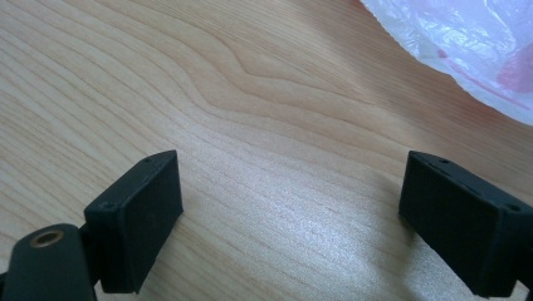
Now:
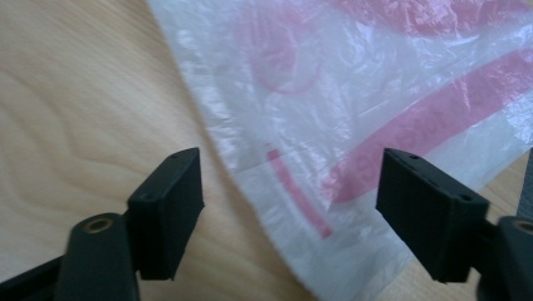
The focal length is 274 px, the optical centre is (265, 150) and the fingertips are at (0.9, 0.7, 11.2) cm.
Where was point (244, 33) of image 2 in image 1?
out of view
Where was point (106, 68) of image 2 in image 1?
[258, 13]
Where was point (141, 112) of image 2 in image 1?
[296, 42]
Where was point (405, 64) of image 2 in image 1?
out of view
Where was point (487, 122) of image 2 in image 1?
out of view
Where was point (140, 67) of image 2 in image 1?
[287, 11]
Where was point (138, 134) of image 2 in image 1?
[298, 57]
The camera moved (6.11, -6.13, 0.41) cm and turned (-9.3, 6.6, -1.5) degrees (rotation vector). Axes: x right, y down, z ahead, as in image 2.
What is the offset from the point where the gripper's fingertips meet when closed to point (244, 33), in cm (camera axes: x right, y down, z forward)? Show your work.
In image 1: out of view, so can't triangulate
Estimated depth ~ 14.0 cm
Right of the camera = (x - centre x) * depth / focal length = (244 - 265) * 14.0 / 274 = -1.1 cm
Down from the camera = (y - centre y) * depth / focal length = (33 - 150) * 14.0 / 274 = -6.0 cm
Offset = (right, down, depth) - fingertips = (-1.1, -6.0, 14.0) - (0.9, 0.7, 11.2) = (-2.0, -6.7, 2.8) cm
Would closing now pinch that exact spot? no
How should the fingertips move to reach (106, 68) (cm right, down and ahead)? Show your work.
In image 1: (258, 13)
Lens distortion: small
Corrected for the turn = (258, 13) rotated by (9.3, -6.6, 1.5) degrees = (228, -50)
Shift in x = 228 - 106 = 122 px
Pixels from centre = 228 - 265 = -37 px
Depth = (focal length * move right - pixels from centre * move ahead) / shift = (274 * 6.11 - (-37) * 0.41) / 122 = (1674.14 - (-15.17)) / 122 = 1689.31 / 122 = 13.8 cm
Right of the camera = (x - centre x) * depth / focal length = (106 - 265) * 13.8 / 274 = -8.0 cm
Down from the camera = (y - centre y) * depth / focal length = (68 - 150) * 13.8 / 274 = -4.1 cm
Offset = (right, down, depth) - fingertips = (-8.0, -4.1, 13.8) - (0.9, 0.7, 11.2) = (-8.9, -4.8, 2.6) cm
Would closing now pinch that exact spot? no
